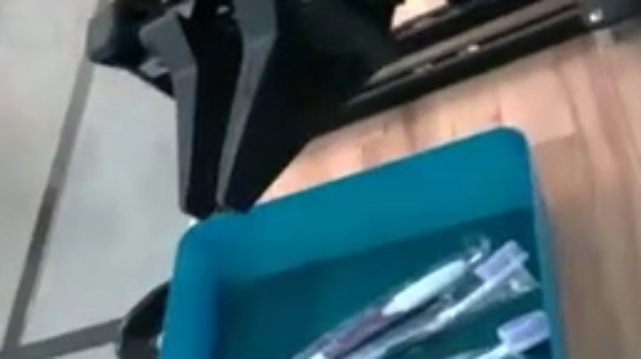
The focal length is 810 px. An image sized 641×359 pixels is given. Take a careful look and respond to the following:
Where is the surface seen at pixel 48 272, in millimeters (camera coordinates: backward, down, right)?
(-2288, 272, -803)

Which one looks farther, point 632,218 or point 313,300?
point 313,300

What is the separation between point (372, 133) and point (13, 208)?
224.0 centimetres

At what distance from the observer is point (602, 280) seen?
1.627 ft

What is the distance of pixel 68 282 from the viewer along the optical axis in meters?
2.212

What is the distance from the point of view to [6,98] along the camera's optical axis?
318.7 centimetres

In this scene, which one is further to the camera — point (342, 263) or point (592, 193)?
point (342, 263)

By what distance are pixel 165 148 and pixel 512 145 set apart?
6.438ft

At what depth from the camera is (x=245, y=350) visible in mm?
580

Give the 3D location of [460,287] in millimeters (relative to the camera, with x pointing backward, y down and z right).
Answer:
(-525, 69, 86)

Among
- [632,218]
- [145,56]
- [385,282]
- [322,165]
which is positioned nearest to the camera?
[145,56]

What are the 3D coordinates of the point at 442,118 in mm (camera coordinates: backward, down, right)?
(-643, -44, 89)

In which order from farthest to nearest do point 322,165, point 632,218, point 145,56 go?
point 322,165
point 632,218
point 145,56

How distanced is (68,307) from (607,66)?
1.825 metres

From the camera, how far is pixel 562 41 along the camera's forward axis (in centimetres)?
63.3

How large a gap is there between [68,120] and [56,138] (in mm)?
77

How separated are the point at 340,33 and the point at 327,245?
1.074ft

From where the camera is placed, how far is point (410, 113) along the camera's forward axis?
664mm

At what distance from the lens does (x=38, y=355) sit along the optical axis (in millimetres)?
2077

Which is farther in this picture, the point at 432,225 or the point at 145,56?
the point at 432,225

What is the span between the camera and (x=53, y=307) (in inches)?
85.39

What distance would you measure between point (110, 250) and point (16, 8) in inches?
77.66

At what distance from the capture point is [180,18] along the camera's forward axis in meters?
0.300
